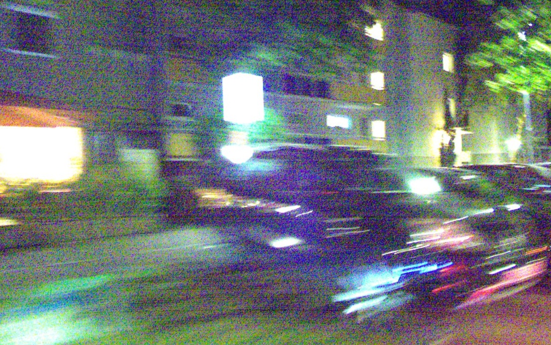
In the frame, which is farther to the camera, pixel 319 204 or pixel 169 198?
pixel 169 198

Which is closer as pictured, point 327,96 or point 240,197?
point 240,197

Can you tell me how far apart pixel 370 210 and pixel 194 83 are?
14273 millimetres

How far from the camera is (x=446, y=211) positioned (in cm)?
402

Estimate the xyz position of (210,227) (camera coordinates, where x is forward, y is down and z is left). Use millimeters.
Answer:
(6675, 762, 940)

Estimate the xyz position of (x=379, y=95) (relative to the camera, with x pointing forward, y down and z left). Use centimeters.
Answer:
(2561, -413, -576)

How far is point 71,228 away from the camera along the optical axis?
8919mm

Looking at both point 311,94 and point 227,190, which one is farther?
point 311,94

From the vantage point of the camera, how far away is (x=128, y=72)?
49.3 feet

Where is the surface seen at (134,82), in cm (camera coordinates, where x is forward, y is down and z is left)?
(1509, -285, 467)

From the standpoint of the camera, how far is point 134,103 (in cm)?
1504

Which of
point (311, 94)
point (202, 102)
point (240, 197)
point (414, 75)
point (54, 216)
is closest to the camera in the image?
point (240, 197)

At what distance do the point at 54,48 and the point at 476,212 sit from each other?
43.0 ft

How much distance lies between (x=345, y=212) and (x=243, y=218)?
183cm

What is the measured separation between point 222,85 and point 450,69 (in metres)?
19.3

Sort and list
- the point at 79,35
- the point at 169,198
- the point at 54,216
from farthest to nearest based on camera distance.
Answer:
the point at 169,198
the point at 54,216
the point at 79,35

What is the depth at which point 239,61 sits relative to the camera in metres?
14.4

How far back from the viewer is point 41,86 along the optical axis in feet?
42.9

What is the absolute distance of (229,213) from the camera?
6.21 m

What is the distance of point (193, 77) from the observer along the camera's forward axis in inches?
593

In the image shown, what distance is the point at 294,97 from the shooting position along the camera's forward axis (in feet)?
70.8

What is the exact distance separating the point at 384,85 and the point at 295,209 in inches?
876

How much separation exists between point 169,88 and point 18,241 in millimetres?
10826
